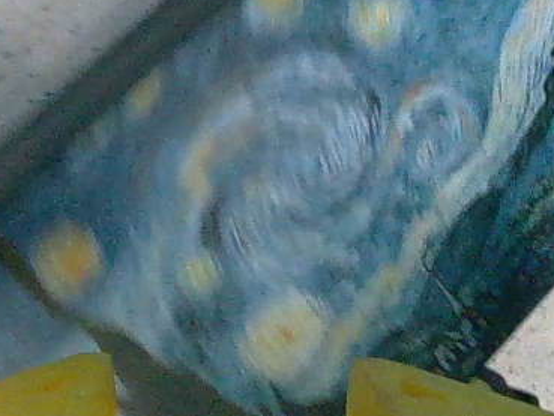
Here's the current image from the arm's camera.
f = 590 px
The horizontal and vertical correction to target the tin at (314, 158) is 1.8 centimeters to the right and 1.7 centimeters up.
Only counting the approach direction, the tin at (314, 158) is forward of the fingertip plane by 4.9 centimeters.
